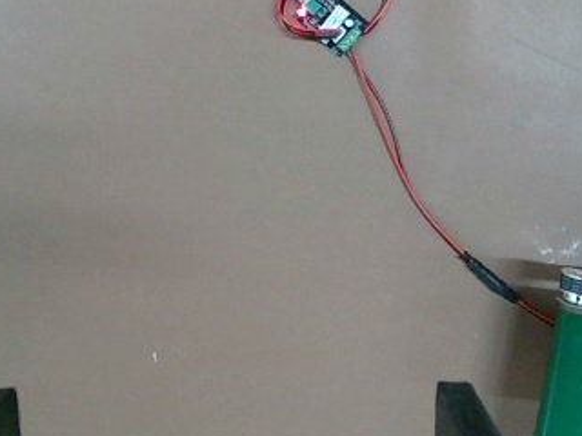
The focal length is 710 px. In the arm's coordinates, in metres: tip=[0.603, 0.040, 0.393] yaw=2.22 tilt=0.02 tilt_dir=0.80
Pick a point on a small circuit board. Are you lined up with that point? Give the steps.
Small circuit board: pixel (326, 13)
Going straight down, the gripper lands at: (262, 158)
Offset right in the picture ≈ 0.052 m
Offset up in the picture ≈ 0.113 m
Picture right, in the arm's axes = (cos(yaw), sin(yaw)) = (cos(2.22), sin(2.22)) = (-0.605, 0.797)
Picture up, in the arm's axes = (-sin(yaw), cos(yaw)) = (-0.797, -0.605)
Move = offset right × picture right + offset up × picture up = 0.052 × (-0.605, 0.797) + 0.113 × (-0.797, -0.605) = (-0.122, -0.027) m
Target = tip + move = (0.603, 0.040) + (-0.122, -0.027) = (0.481, 0.013) m
Length of the move = √((-0.122)² + (-0.027)²) = 0.125 m
Lined up (within 0.02 m)? 0.125 ≥ 0.02, so no
